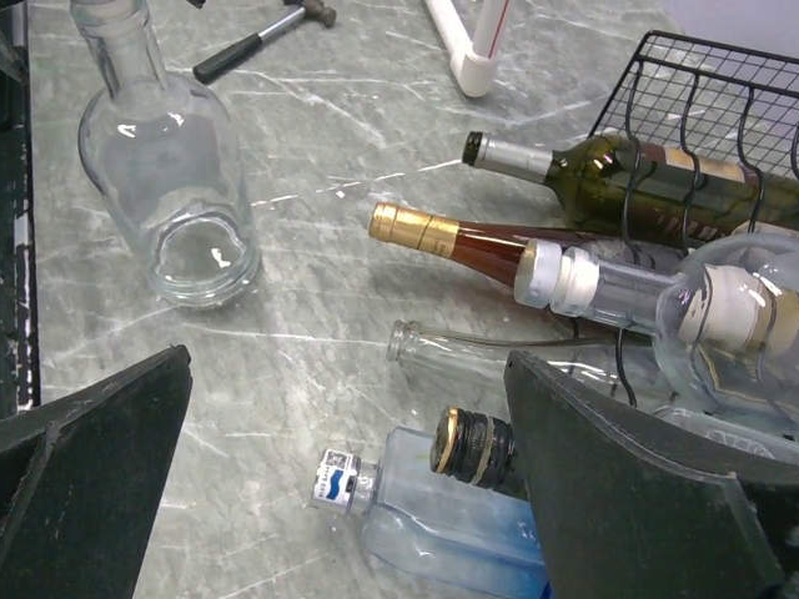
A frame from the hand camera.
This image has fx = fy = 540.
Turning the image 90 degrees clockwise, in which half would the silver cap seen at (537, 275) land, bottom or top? bottom
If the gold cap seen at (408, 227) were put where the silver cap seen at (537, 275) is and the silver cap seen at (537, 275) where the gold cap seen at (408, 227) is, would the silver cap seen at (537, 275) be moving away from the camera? yes
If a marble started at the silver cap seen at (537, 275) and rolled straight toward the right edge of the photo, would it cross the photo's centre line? no
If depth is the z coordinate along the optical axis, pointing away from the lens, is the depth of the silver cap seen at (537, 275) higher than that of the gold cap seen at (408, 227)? no
